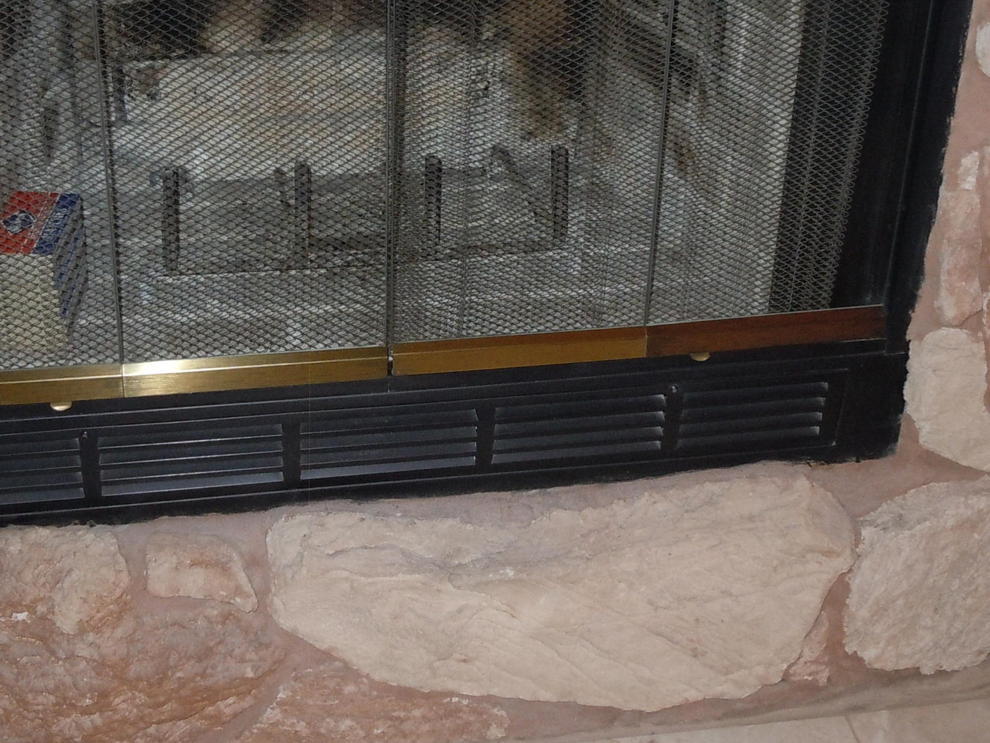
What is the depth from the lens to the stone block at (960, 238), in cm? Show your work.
Opposite edges: (956, 167), (960, 324)
Real size across the view: about 14.6 cm
Size in the image = sqrt((960 - 956)^2 + (324 - 167)^2) = 157 px
Focal length: about 1790 px
Distance = focal length * real size / size in the image = 1790 * 14.6 / 157 = 166.5 cm
